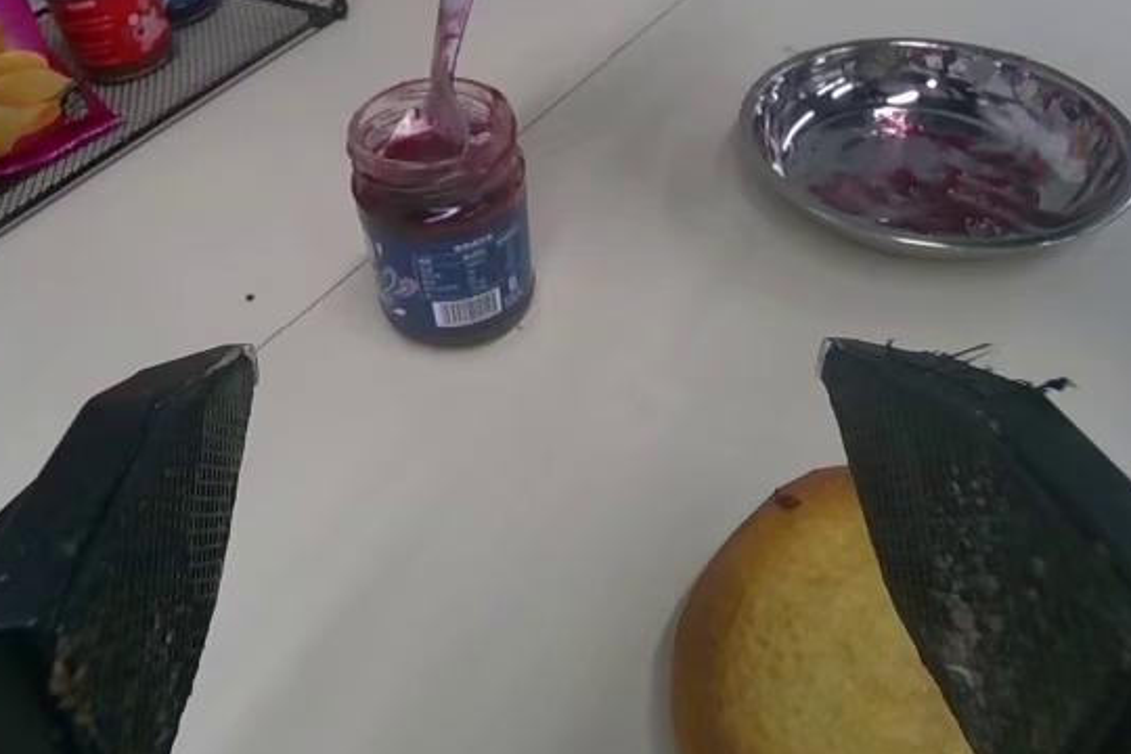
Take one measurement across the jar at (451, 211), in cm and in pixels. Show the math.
True size ~ 5.4 cm
Edges: (361, 220), (526, 204)
Size in pixels = sqrt((526 - 361)**2 + (220 - 204)**2) = 166 px
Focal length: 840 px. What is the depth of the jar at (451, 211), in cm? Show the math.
Depth = focal length * true size / size in pixels = 840 * 5.4 / 166 = 27.3 cm
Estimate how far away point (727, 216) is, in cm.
33.7
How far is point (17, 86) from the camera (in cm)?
37.6
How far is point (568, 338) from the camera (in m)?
0.301
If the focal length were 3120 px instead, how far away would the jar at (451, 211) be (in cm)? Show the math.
Depth = focal length * true size / size in pixels = 3120 * 5.4 / 166 = 101.5 cm
